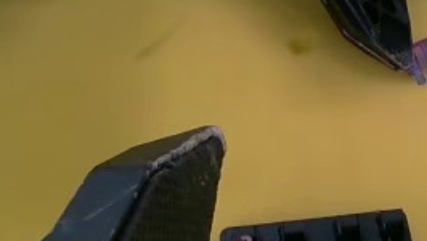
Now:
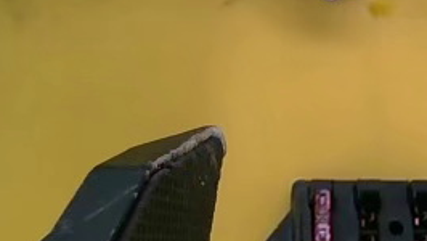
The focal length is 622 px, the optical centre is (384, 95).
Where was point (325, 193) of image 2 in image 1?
[246, 240]
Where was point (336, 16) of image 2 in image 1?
[256, 56]
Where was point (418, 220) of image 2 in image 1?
out of view
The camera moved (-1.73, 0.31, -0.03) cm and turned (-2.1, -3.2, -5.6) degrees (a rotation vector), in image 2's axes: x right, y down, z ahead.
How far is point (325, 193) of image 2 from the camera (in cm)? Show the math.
In image 1: (246, 240)
Lens distortion: small
Corrected for the turn = (246, 240) rotated by (2.1, 3.2, 5.6) degrees = (271, 203)
Parallax in x = 271 - 325 = -54 px
Pixels from centre = 271 - 384 = -113 px
Depth = (focal length × move right - pixels from centre × move ahead) / parallax = (622 × (-1.73) - (-113) × (-0.03)) / (-54) = (-1076.06 - 3.39) / (-54) = -1079.45 / (-54) = 20.0 cm
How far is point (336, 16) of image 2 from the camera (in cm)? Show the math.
In image 1: (256, 56)
Lens distortion: small
Corrected for the turn = (256, 56) rotated by (2.1, 3.2, 5.6) degrees = (297, 23)
Parallax in x = 297 - 336 = -39 px
Pixels from centre = 297 - 384 = -87 px
Depth = (focal length × move right - pixels from centre × move ahead) / parallax = (622 × (-1.73) - (-87) × (-0.03)) / (-39) = (-1076.06 - 2.61) / (-39) = -1078.67 / (-39) = 27.7 cm
